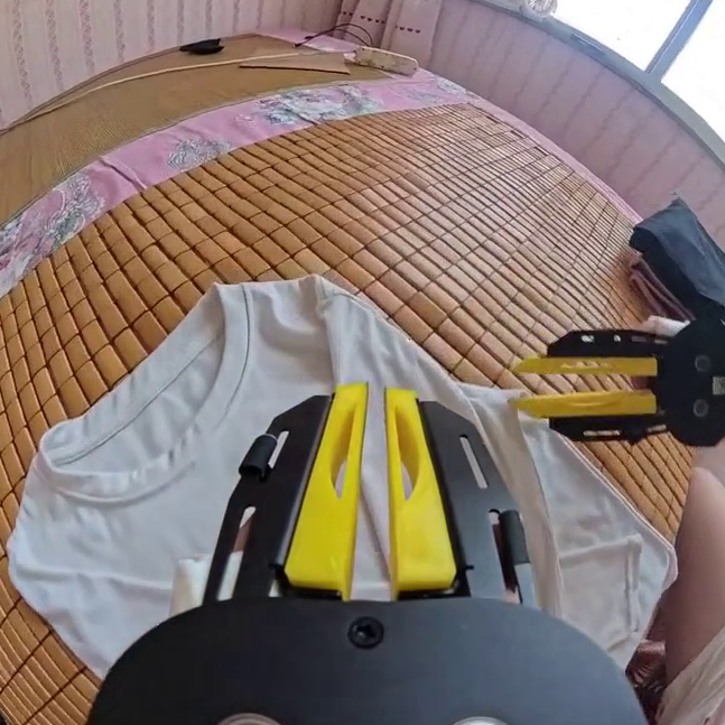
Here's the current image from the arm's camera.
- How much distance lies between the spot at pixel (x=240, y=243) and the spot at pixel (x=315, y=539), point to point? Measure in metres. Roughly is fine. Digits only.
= 0.33
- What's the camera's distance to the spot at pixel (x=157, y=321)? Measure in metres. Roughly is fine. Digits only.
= 0.27
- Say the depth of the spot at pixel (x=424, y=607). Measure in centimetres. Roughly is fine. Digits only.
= 5
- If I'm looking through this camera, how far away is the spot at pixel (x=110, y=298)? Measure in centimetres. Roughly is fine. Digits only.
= 27
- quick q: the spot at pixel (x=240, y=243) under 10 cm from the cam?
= no
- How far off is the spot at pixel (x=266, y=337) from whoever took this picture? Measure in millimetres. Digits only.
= 269
